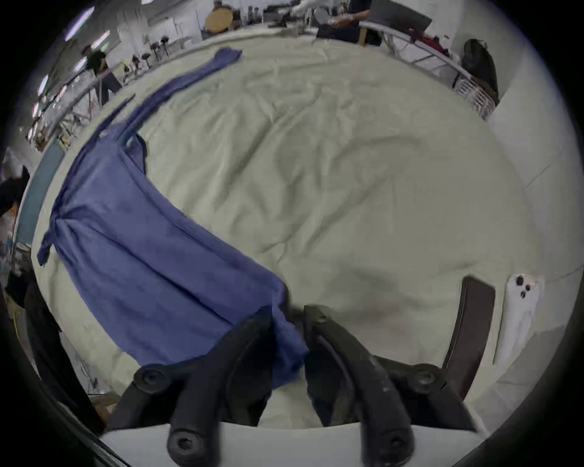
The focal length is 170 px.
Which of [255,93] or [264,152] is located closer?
[264,152]

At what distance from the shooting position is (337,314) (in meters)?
0.10

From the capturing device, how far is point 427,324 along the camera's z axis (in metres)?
0.09

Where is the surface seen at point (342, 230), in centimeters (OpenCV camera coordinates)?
(3.3, -0.2, 11.2)

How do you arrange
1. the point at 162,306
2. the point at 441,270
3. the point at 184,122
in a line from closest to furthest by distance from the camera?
the point at 441,270 → the point at 162,306 → the point at 184,122

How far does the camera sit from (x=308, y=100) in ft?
0.55

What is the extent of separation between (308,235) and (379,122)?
0.16m

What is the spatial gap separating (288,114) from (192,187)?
122mm

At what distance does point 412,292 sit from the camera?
98 mm

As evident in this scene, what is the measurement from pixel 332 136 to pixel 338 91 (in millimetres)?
115

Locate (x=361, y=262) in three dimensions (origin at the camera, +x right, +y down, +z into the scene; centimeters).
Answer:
(4.5, 1.9, 10.5)

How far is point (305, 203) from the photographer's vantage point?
0.12m

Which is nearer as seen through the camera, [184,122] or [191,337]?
[191,337]

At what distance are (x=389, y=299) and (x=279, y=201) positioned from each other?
0.335 feet

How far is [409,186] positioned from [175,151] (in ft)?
0.76

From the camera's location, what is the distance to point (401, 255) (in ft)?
0.35

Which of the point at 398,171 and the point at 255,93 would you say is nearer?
the point at 398,171

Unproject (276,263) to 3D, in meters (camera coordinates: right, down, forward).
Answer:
(-0.010, 0.018, 0.107)

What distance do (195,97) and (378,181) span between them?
291 mm

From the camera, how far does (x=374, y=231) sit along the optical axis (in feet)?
0.37

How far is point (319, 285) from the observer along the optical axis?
101 millimetres

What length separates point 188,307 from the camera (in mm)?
124

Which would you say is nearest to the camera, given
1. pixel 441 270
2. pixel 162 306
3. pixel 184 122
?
pixel 441 270
